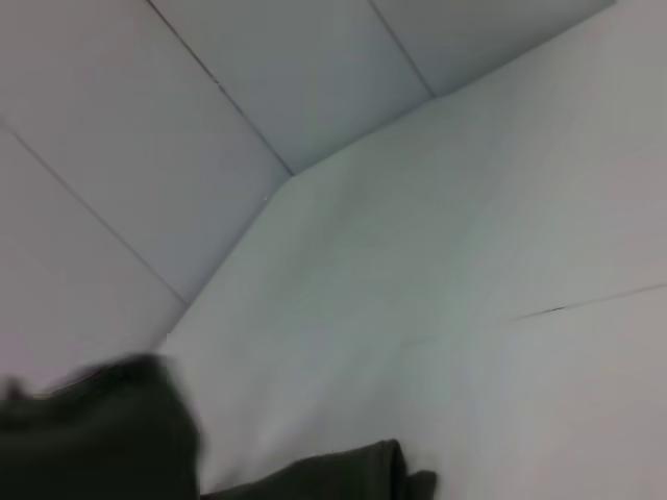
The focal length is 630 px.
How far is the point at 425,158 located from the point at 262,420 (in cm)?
44.2

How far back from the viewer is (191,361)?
2.854 ft

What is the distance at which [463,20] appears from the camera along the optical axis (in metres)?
0.96

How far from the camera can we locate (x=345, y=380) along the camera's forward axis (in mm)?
565

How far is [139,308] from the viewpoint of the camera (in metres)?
1.03

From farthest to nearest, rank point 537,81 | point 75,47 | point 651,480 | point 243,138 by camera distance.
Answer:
point 243,138, point 75,47, point 537,81, point 651,480

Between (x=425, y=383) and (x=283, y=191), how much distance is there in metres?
0.83

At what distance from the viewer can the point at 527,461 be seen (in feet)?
1.21

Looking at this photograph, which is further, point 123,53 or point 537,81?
point 123,53

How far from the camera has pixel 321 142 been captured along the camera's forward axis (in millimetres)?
1236

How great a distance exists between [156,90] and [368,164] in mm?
415

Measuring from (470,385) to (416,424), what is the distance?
0.05 meters

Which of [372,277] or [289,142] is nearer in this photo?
[372,277]

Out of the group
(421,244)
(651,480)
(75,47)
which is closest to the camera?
(651,480)

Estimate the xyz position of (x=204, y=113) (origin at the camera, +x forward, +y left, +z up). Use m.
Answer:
(1.203, 0.255, 0.266)

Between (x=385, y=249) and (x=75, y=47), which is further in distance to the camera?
(x=75, y=47)

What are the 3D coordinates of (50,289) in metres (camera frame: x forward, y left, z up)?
(0.941, 0.427, -0.054)

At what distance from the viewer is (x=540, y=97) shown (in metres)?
0.78

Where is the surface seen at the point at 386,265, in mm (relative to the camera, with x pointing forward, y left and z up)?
(697, -52, -14)

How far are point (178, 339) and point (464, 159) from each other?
51.7cm

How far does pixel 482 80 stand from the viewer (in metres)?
0.98

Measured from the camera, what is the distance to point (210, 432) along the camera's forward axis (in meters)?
0.67

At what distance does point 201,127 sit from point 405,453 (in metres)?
0.90
